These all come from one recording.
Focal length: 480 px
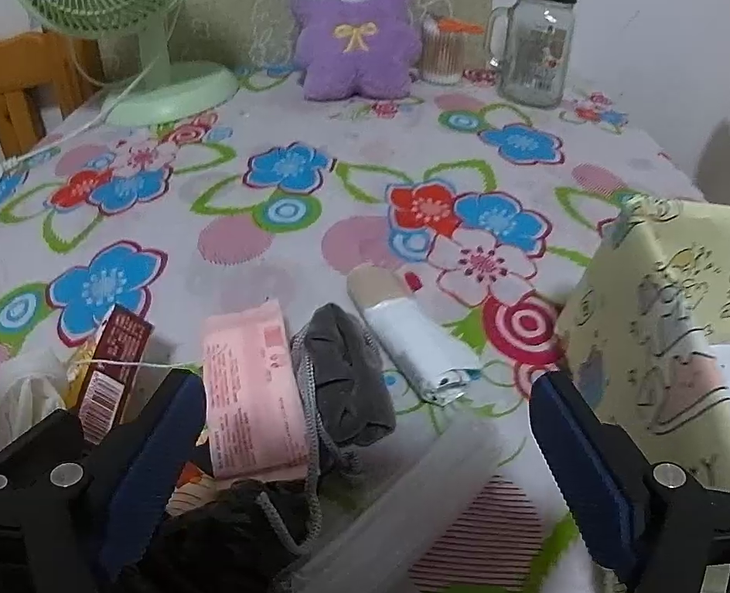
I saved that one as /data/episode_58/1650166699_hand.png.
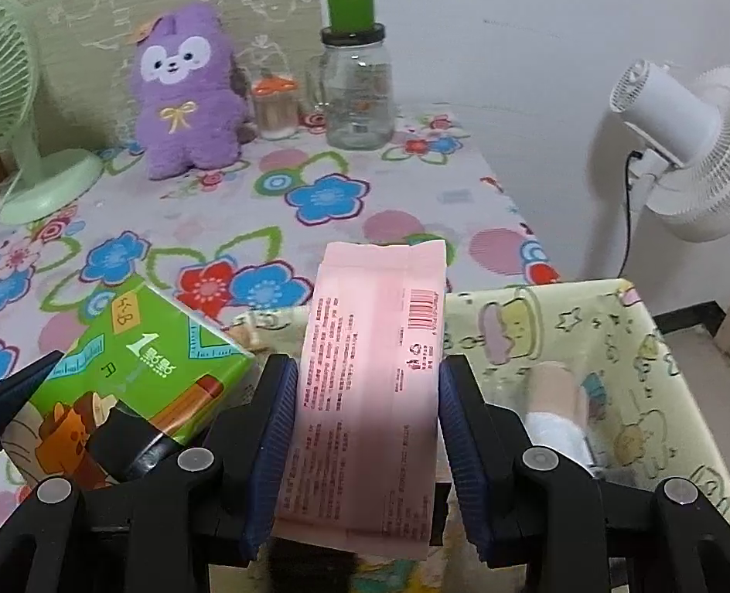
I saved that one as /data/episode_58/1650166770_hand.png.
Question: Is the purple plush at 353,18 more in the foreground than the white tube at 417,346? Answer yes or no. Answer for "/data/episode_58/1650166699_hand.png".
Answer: no

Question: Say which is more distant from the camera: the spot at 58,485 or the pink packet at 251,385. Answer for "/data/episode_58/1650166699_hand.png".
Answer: the pink packet at 251,385

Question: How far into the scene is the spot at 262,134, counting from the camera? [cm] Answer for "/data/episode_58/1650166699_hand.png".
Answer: approx. 42.5cm

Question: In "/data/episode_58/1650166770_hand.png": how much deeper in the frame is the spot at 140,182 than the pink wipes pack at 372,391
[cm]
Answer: approx. 40.3cm

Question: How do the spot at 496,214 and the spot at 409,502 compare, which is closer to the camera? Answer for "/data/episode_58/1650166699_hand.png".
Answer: the spot at 409,502

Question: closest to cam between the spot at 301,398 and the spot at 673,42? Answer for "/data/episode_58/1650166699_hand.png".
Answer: the spot at 301,398

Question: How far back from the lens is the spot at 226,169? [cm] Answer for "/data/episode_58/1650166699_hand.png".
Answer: approx. 37.6cm

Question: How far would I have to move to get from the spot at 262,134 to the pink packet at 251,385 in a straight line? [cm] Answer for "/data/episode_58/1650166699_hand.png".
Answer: approx. 30.7cm

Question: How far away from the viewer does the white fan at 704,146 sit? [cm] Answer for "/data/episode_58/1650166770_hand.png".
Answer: approx. 51.4cm

